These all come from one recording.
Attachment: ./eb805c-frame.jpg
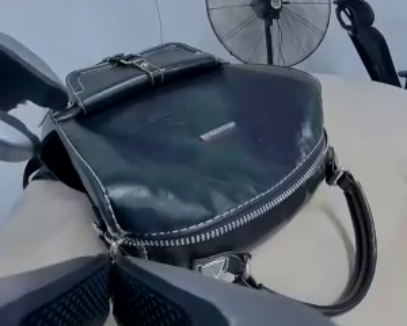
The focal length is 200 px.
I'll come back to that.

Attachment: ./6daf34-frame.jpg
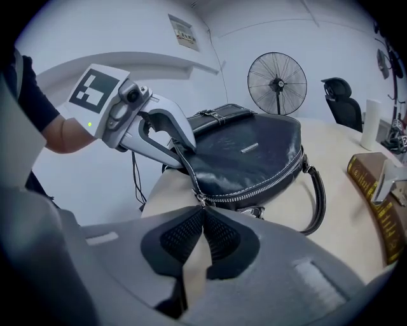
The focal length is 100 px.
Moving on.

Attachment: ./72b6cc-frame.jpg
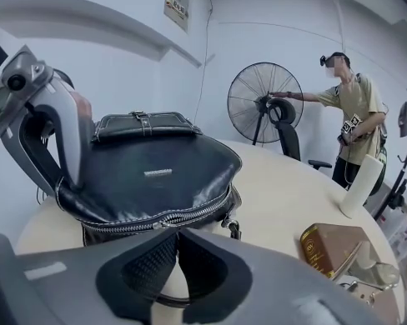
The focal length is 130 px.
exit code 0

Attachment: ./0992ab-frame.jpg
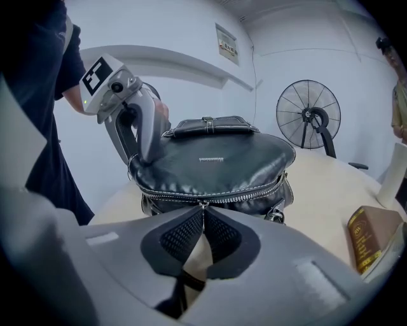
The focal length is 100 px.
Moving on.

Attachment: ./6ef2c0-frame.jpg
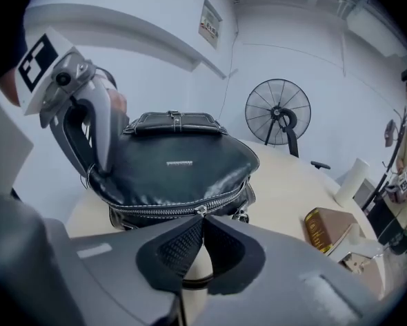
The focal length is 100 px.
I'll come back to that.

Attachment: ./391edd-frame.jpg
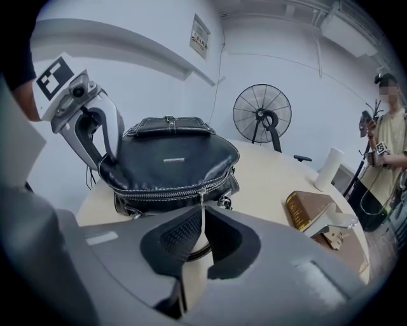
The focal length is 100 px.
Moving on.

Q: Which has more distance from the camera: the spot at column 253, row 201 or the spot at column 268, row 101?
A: For the spot at column 268, row 101 versus the spot at column 253, row 201, the deeper object is the spot at column 268, row 101.
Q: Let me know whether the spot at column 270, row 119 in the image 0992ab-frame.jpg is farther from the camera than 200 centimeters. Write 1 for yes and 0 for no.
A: 0
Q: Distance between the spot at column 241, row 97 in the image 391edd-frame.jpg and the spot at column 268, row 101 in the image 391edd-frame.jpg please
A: In the real scene, the spot at column 241, row 97 in the image 391edd-frame.jpg and the spot at column 268, row 101 in the image 391edd-frame.jpg are separated by 35.5 centimeters, point to point.
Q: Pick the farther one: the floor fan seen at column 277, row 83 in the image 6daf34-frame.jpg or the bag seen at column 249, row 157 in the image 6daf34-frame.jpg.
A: Given the floor fan seen at column 277, row 83 in the image 6daf34-frame.jpg and the bag seen at column 249, row 157 in the image 6daf34-frame.jpg, the farther one from the lens is the floor fan.
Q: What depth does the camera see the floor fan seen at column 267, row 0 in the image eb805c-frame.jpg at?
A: The floor fan seen at column 267, row 0 in the image eb805c-frame.jpg sits 104.3 centimeters from the camera.
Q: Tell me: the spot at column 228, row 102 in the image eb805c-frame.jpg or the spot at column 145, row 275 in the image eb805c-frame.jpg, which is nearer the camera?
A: Of the spot at column 228, row 102 in the image eb805c-frame.jpg and the spot at column 145, row 275 in the image eb805c-frame.jpg, the one in front from the camera's view is the spot at column 145, row 275 in the image eb805c-frame.jpg.
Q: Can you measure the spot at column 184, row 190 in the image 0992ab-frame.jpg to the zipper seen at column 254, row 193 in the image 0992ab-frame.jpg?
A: Between the spot at column 184, row 190 in the image 0992ab-frame.jpg and the zipper seen at column 254, row 193 in the image 0992ab-frame.jpg, the distance is 8.4 centimeters.
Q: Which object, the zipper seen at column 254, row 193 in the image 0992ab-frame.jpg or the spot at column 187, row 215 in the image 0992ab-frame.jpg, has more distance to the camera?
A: Between the spot at column 187, row 215 in the image 0992ab-frame.jpg and the zipper seen at column 254, row 193 in the image 0992ab-frame.jpg, the one that lies farther from the camera is the zipper seen at column 254, row 193 in the image 0992ab-frame.jpg.
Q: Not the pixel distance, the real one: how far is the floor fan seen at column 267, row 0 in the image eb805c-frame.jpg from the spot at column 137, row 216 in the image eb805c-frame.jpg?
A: The direct distance between the floor fan seen at column 267, row 0 in the image eb805c-frame.jpg and the spot at column 137, row 216 in the image eb805c-frame.jpg works out to 139.0 centimeters.
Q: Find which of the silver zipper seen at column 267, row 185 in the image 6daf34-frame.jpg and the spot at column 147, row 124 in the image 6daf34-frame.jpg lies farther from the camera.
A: Of the silver zipper seen at column 267, row 185 in the image 6daf34-frame.jpg and the spot at column 147, row 124 in the image 6daf34-frame.jpg, the one with the larger depth is the spot at column 147, row 124 in the image 6daf34-frame.jpg.
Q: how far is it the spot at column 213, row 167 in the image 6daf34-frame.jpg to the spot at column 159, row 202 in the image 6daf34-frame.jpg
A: The spot at column 159, row 202 in the image 6daf34-frame.jpg lies at a distance from the spot at column 213, row 167 in the image 6daf34-frame.jpg of about 18.6 centimeters.
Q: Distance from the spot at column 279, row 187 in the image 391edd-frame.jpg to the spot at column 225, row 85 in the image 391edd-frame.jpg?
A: Straight-line distance, the spot at column 225, row 85 in the image 391edd-frame.jpg to the spot at column 279, row 187 in the image 391edd-frame.jpg: 167.9 centimeters.
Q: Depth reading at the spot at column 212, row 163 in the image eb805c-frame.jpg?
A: The distance between the lens and the spot at column 212, row 163 in the image eb805c-frame.jpg is 14.1 centimeters.
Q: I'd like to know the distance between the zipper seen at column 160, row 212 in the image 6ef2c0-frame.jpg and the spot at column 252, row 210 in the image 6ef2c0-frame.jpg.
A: As the crow flies, the zipper seen at column 160, row 212 in the image 6ef2c0-frame.jpg to the spot at column 252, row 210 in the image 6ef2c0-frame.jpg is 17.1 centimeters.
